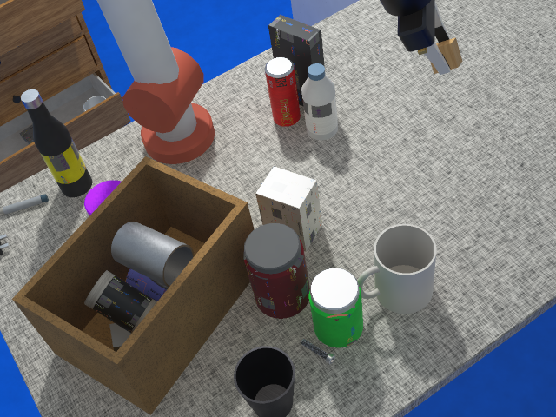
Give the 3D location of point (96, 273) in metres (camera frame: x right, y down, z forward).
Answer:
(-0.286, 0.102, 1.156)

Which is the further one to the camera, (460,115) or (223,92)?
(223,92)

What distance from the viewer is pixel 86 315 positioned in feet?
3.86

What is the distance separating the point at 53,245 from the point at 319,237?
471mm

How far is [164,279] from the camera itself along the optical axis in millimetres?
1037

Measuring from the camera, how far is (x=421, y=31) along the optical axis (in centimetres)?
89.9

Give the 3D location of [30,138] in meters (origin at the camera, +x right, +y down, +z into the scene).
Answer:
(-0.911, -0.258, 2.703)

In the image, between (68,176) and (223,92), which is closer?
(68,176)

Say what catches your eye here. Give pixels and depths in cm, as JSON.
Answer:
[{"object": "cup", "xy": [266, 380], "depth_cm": 107.6}, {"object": "bottle", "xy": [119, 301], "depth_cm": 106.2}]

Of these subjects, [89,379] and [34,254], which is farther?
[34,254]

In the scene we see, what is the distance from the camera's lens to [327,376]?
42.75 inches

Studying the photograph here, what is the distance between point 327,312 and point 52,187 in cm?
63.7

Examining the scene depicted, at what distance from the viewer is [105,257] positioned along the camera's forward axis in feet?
3.81

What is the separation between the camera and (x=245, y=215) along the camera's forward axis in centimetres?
109.8

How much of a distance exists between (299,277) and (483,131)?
19.44 inches

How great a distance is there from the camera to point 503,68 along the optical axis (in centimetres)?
143.6

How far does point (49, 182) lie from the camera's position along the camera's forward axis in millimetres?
1395

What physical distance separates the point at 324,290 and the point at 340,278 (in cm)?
3.0
